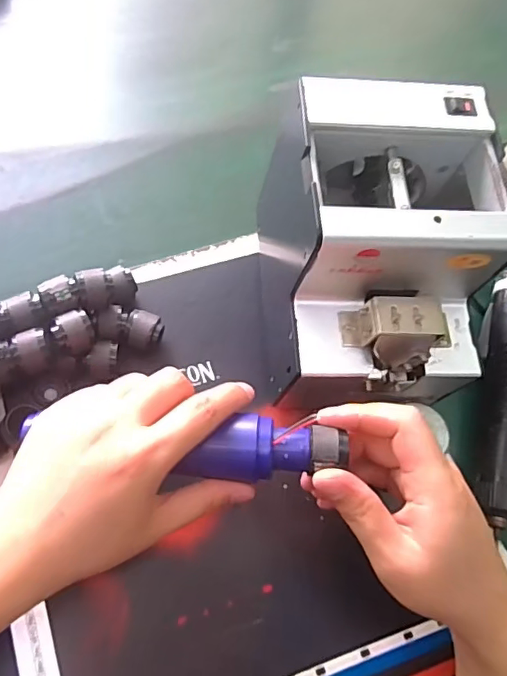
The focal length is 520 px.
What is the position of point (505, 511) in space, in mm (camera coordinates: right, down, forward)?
(174, 124, 381)

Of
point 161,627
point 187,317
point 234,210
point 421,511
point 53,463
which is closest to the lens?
point 53,463

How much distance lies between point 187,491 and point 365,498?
3.86 inches

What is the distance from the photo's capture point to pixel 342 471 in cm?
28.9

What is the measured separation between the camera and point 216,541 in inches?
13.92

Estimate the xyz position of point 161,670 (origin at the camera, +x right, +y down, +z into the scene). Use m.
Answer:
(-0.060, 0.216, 0.319)

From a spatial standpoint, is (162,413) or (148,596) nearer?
(162,413)

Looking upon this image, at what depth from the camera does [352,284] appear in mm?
367

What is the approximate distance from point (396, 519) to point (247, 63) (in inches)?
18.23

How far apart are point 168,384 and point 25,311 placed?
134mm

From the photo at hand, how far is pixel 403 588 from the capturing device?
28.6cm

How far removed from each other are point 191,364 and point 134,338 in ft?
0.172

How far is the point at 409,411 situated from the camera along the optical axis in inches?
11.64

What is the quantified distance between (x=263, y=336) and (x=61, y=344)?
0.529 ft

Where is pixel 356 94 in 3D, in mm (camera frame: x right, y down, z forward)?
(63, -155, 352)

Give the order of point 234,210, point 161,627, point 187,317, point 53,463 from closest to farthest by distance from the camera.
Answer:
1. point 53,463
2. point 161,627
3. point 187,317
4. point 234,210

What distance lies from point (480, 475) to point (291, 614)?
17.2 cm

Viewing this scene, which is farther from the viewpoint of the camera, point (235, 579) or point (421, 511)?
point (235, 579)

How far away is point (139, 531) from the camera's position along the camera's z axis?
0.262m

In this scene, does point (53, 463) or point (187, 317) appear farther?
point (187, 317)

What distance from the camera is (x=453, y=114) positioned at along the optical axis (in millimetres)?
354

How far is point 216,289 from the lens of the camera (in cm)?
44.0

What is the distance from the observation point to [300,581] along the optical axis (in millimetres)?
364
